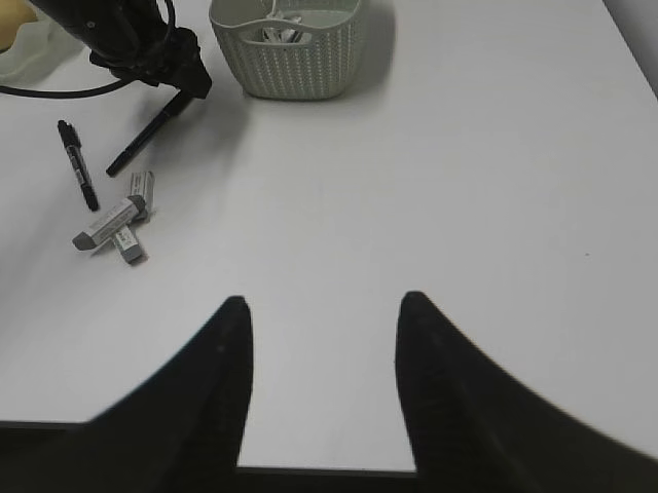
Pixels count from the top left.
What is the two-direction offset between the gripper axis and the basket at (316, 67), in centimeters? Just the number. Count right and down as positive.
(-0.2, -1.2)

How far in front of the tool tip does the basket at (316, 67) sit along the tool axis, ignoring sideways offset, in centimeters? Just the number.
41.1

